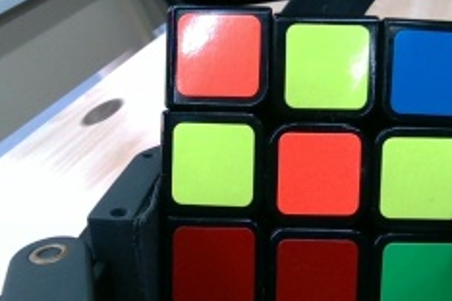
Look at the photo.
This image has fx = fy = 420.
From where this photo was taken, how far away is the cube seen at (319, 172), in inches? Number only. 3.1
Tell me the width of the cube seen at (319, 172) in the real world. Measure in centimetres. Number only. 1.6
